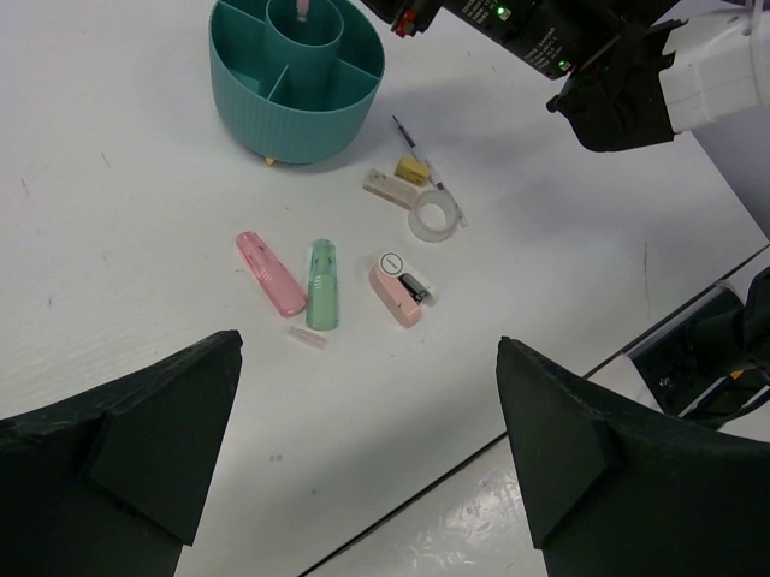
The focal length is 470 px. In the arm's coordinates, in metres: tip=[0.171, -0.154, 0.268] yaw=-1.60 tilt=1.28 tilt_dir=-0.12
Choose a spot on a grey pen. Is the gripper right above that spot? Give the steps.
Grey pen: at (418, 153)
Going straight down, the gripper lands at: (278, 427)
Gap right in the picture ≈ 0.120 m
Gap up in the picture ≈ 0.291 m
Picture right, in the arm's axes = (cos(yaw), sin(yaw)) = (cos(-1.60), sin(-1.60)) = (-0.029, -1.000)
Picture up, in the arm's axes = (-sin(yaw), cos(yaw)) = (1.000, -0.029)
Move = gap right × picture right + gap up × picture up = 0.120 × (-0.029, -1.000) + 0.291 × (1.000, -0.029) = (0.288, -0.128) m
Goal = tip + move = (0.171, -0.154) + (0.288, -0.128) = (0.459, -0.282) m
Length of the move = √(0.288² + (-0.128)²) = 0.315 m
Lined up (within 0.02 m)? 0.315 ≥ 0.02, so no
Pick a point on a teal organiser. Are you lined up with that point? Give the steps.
Teal organiser: at (295, 83)
Going straight down, the gripper lands at: (278, 427)
Gap right in the picture ≈ -0.021 m (measured parallel to the ground, though from here the point appears right of the landing spot)
Gap up in the picture ≈ 0.275 m
Picture right, in the arm's axes = (cos(yaw), sin(yaw)) = (cos(-1.60), sin(-1.60)) = (-0.029, -1.000)
Picture up, in the arm's axes = (-sin(yaw), cos(yaw)) = (1.000, -0.029)
Move = gap right × picture right + gap up × picture up = -0.021 × (-0.029, -1.000) + 0.275 × (1.000, -0.029) = (0.276, 0.013) m
Goal = tip + move = (0.171, -0.154) + (0.276, 0.013) = (0.447, -0.141) m
Length of the move = √(0.276² + 0.013²) = 0.276 m
Lined up (within 0.02 m)? 0.276 ≥ 0.02, so no
